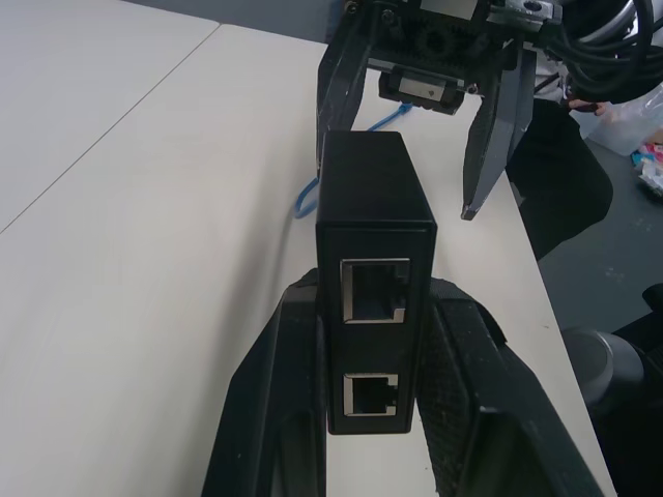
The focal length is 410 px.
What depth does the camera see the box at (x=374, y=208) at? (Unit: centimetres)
7.1

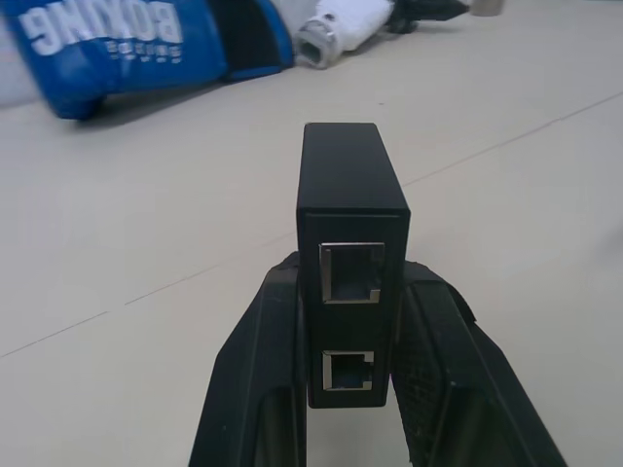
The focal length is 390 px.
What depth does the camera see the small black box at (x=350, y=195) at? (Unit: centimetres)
7.0

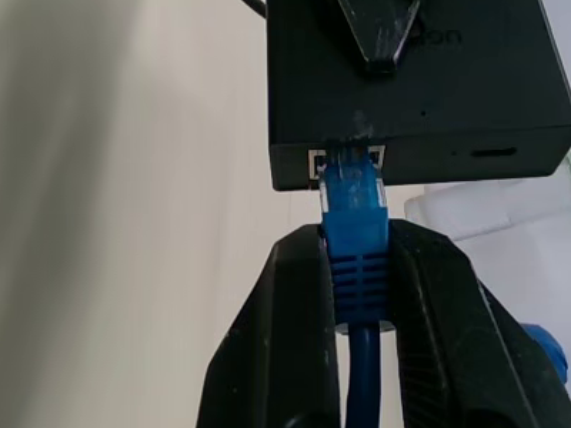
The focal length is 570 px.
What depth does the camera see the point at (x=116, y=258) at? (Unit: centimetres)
20.2

